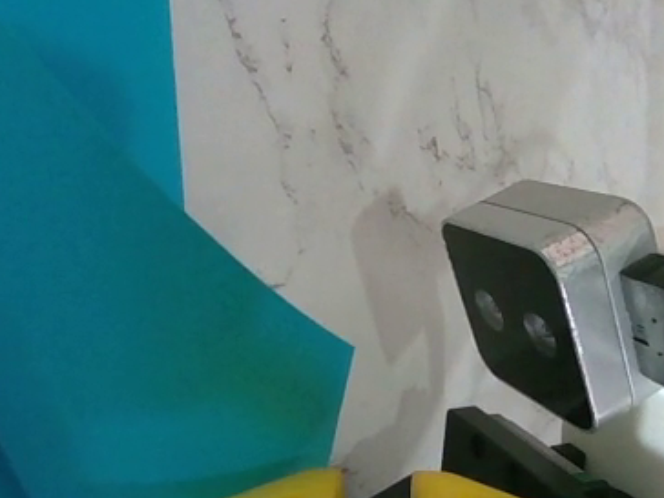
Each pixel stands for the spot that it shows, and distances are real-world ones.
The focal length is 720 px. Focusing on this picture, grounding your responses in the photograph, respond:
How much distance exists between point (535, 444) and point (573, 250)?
66 millimetres

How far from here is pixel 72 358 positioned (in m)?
0.09

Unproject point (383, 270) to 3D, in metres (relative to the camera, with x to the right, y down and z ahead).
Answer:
(0.015, 0.006, 0.200)

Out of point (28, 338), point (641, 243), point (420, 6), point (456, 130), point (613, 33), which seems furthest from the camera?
point (613, 33)

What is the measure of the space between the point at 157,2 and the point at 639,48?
0.53m

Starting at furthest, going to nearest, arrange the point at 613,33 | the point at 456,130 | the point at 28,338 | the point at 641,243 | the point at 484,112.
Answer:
1. the point at 613,33
2. the point at 484,112
3. the point at 456,130
4. the point at 641,243
5. the point at 28,338

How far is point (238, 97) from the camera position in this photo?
147 millimetres

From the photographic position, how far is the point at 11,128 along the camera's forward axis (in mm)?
89

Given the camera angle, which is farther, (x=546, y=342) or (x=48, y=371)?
(x=546, y=342)

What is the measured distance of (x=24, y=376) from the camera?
0.297ft

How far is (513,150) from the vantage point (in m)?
0.30

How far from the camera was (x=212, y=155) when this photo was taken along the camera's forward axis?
5.54 inches

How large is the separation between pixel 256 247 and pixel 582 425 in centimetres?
7.6

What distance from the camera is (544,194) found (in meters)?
0.15

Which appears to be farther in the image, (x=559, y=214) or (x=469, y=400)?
(x=469, y=400)

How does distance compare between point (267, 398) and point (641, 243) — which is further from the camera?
point (641, 243)

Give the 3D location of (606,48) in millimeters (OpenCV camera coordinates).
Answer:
(177, -129, 455)

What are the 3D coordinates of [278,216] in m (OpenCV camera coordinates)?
(-0.012, -0.007, 0.158)

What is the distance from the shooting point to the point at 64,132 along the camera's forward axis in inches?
3.62

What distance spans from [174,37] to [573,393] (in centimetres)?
10.0

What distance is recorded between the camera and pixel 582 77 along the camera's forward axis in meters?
0.40
